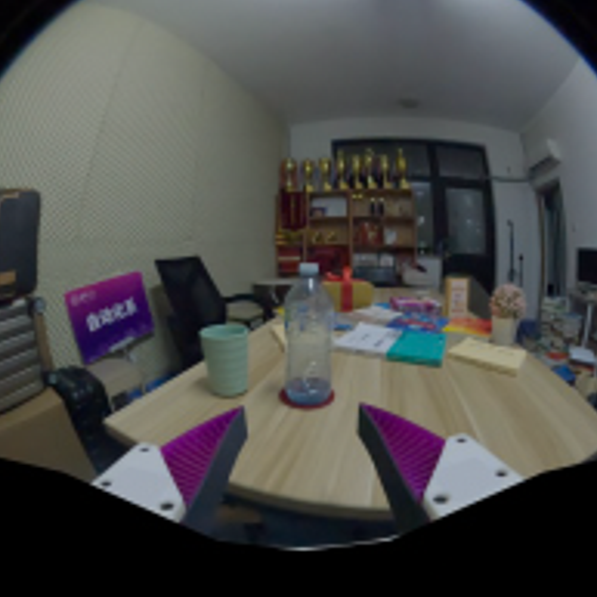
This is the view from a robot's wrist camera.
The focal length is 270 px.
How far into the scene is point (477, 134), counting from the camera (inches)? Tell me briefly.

In camera coordinates, point (477, 134) has a depth of 107.9 in.

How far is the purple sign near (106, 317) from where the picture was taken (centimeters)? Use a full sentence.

The purple sign near (106, 317) lies at roughly 130.5 cm from the camera.

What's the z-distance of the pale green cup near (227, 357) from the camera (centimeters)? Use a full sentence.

The distance between the lens and the pale green cup near (227, 357) is 40.7 cm.

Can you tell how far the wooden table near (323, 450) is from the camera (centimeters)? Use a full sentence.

The distance between the lens and the wooden table near (323, 450) is 29.1 cm.

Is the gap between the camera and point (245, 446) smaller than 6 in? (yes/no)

no

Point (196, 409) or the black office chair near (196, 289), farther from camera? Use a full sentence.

Of point (196, 409) and the black office chair near (196, 289), the one farther from the camera is the black office chair near (196, 289).

